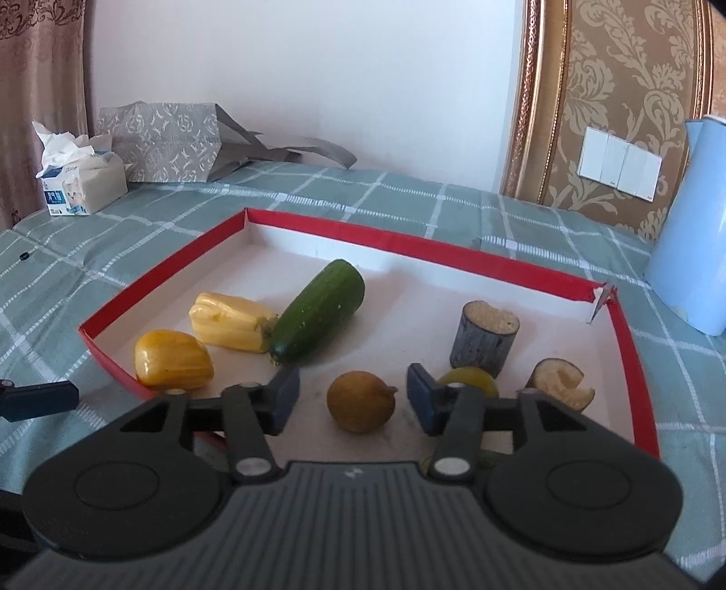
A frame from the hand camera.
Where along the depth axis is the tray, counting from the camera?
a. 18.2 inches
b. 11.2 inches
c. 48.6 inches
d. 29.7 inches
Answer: b. 11.2 inches
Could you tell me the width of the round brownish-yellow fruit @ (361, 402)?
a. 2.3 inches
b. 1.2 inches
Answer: b. 1.2 inches
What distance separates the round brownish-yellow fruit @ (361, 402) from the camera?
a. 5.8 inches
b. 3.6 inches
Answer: a. 5.8 inches
